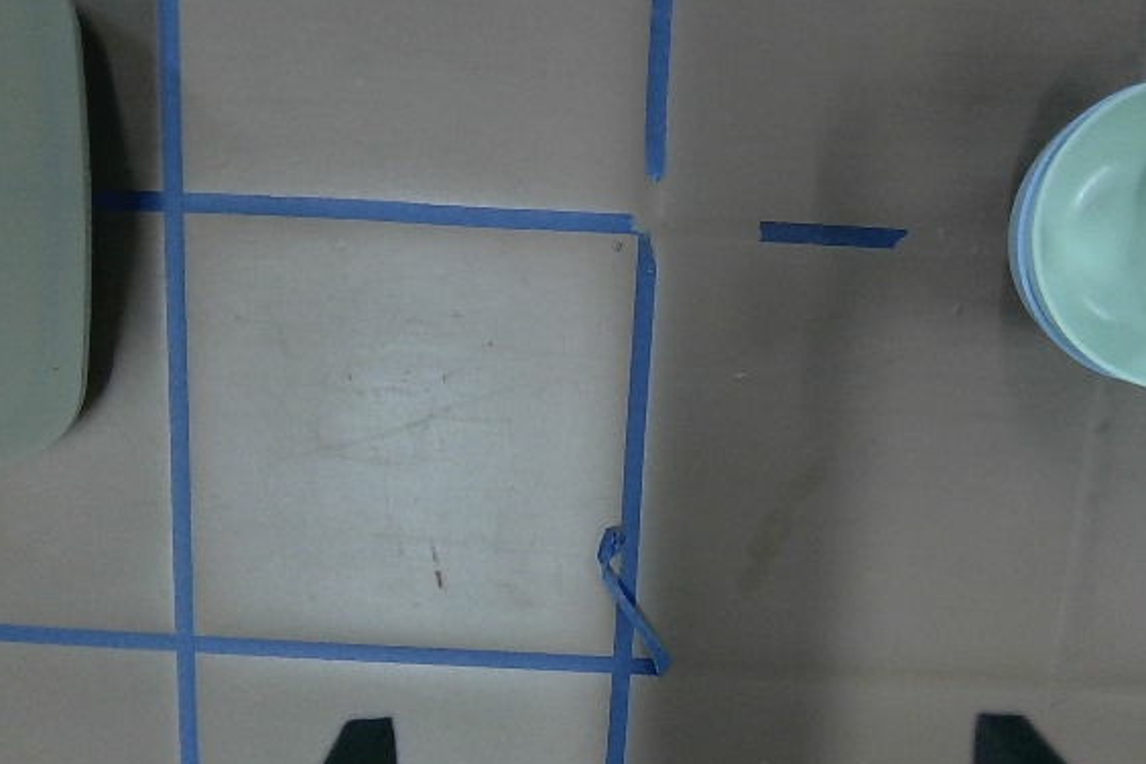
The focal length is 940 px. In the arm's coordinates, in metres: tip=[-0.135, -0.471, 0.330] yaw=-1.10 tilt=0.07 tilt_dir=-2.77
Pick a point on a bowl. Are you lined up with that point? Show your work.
Bowl: pixel (1136, 206)
Where the gripper would land: (645, 385)
Gap right in the image ~ 0.240 m
Gap up in the image ~ 0.091 m
Image right, in the arm's axes = (cos(yaw), sin(yaw)) = (cos(-1.10), sin(-1.10)) = (0.454, -0.891)
Image up, in the arm's axes = (-sin(yaw), cos(yaw)) = (0.891, 0.454)
Move = gap right * image right + gap up * image up = 0.240 * (0.454, -0.891) + 0.091 * (0.891, 0.454) = (0.190, -0.173) m
Target = tip + move = (-0.135, -0.471) + (0.190, -0.173) = (0.055, -0.644) m
Length of the move = sqrt(0.190**2 + (-0.173)**2) = 0.257 m
Lined up (within 0.02 m)? 0.257 >= 0.02, so no
